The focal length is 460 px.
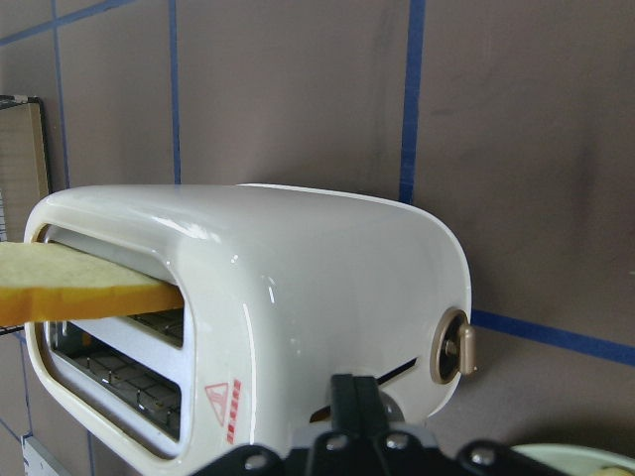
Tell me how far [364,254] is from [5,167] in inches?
25.69

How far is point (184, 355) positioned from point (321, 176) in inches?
7.14

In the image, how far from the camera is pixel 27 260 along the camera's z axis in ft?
0.663

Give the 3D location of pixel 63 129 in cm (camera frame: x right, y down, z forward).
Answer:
(-32.5, -13.8, 58.3)

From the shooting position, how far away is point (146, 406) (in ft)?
0.732

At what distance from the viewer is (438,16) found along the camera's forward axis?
26.4 centimetres

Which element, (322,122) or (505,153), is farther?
(322,122)

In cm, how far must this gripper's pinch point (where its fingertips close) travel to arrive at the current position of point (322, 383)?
1.3

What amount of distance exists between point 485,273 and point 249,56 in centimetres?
24.2

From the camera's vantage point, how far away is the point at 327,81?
0.319 meters

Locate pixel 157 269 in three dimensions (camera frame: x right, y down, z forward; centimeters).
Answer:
(-6.9, 1.3, 19.6)

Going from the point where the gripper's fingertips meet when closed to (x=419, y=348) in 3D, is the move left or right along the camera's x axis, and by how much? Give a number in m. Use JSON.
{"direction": "right", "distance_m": 0.034}

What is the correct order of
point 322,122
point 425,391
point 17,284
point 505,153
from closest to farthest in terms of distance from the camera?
point 17,284 < point 425,391 < point 505,153 < point 322,122

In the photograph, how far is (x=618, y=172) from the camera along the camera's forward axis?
220mm

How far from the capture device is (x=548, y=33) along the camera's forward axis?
231 millimetres

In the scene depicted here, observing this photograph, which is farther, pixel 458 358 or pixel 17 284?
pixel 458 358

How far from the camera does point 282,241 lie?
0.173 metres

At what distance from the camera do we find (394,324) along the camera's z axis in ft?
0.643

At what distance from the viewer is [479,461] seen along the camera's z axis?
4.04 inches

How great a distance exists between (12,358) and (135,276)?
2.706 feet

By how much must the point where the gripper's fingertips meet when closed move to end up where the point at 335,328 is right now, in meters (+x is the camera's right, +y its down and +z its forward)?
(-0.006, -0.024, 0.009)

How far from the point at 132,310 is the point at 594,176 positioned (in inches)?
8.84

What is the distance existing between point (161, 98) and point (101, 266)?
28.0cm

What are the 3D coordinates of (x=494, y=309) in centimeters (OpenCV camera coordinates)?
(10.1, 4.2, 26.8)

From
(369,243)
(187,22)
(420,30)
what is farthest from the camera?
(187,22)

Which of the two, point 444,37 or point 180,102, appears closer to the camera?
point 444,37

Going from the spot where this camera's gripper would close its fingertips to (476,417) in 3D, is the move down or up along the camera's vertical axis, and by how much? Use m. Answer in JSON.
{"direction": "down", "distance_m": 0.053}
